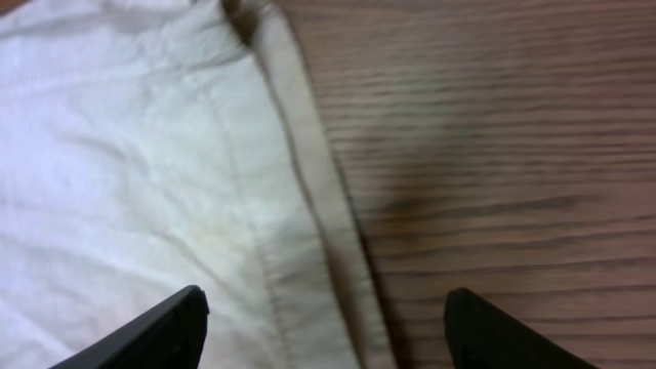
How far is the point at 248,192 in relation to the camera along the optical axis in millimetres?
158

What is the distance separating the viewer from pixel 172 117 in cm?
16.3

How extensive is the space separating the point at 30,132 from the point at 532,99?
0.25 metres

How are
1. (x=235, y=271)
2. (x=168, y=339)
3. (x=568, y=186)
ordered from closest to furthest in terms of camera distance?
(x=168, y=339), (x=568, y=186), (x=235, y=271)

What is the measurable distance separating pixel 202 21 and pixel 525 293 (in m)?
0.19

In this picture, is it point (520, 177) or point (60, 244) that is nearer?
point (520, 177)

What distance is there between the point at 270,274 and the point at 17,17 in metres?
0.19

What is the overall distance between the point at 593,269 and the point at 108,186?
227 millimetres

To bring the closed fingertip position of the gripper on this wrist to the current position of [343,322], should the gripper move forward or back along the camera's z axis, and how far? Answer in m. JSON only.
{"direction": "forward", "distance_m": 0.059}

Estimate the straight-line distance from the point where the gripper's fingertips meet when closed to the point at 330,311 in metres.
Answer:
0.06

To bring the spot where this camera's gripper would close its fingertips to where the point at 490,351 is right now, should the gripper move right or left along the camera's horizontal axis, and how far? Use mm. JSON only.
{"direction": "right", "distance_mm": 36}

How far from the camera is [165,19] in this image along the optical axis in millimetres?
161

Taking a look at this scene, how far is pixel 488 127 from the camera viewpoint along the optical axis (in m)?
0.14

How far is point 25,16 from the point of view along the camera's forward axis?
17.5cm

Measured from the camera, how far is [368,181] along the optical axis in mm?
148

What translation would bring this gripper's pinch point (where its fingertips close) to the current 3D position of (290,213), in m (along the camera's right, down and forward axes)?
(-0.016, -0.021, 0.060)

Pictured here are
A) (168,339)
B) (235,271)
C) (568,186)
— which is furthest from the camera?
(235,271)

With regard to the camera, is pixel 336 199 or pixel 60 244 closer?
pixel 336 199

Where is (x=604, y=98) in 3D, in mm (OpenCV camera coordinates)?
(110, -33, 129)

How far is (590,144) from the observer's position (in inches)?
5.16

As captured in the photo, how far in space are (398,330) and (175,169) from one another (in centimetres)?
13.0

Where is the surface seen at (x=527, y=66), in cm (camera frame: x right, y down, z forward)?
(8.2, -4.7, 13.4)

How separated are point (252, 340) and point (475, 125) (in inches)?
5.63

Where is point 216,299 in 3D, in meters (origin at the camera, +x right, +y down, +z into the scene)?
(-0.054, 0.058, 0.164)

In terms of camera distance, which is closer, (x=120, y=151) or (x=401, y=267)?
(x=401, y=267)

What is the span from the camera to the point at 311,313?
0.16m

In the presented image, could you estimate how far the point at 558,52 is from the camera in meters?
0.13
